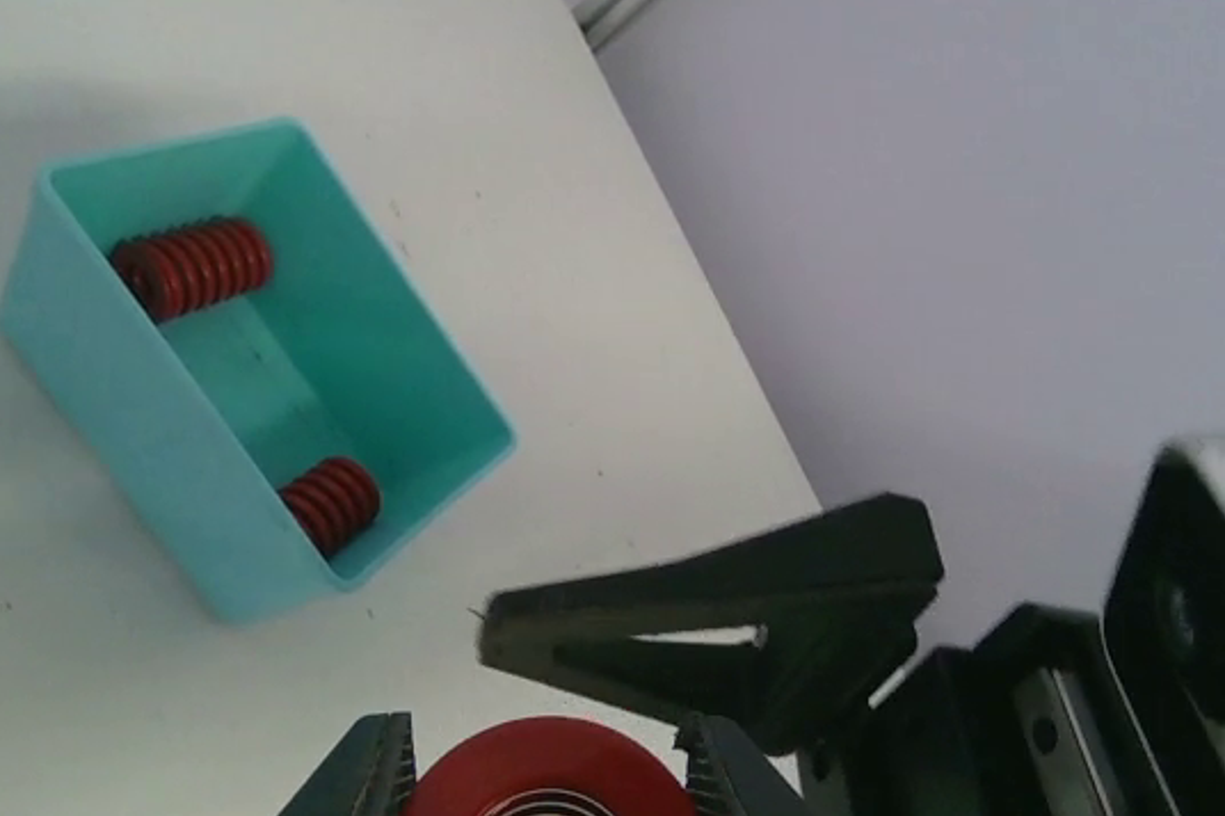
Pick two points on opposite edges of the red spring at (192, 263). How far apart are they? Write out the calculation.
Actual span ≈ 2.8 cm
Edge pixels: (184, 226), (203, 306)
Span in the image = √((203 - 184)² + (306 - 226)²) = 82 px
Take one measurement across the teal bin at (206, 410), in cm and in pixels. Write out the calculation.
Actual span ≈ 12.1 cm
Edge pixels: (99, 453), (383, 240)
Span in the image = √((383 - 99)² + (453 - 240)²) = 355 px
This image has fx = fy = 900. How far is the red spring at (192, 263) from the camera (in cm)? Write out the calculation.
Distance from the camera = focal length × actual span / span in the image = 900 × 2.8 / 82 = 30.7 cm
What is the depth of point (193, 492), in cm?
26.3
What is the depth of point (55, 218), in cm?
23.3
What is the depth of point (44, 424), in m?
0.280
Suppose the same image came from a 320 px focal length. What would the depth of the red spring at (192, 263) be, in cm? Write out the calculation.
Distance from the camera = focal length × actual span / span in the image = 320 × 2.8 / 82 = 10.9 cm
